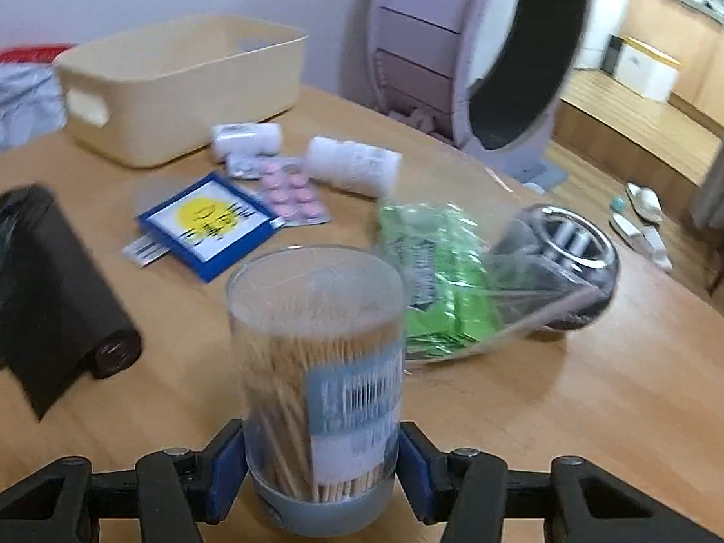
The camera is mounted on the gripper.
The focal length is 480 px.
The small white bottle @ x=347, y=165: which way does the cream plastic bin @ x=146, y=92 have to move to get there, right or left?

right

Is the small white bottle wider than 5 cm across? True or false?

false

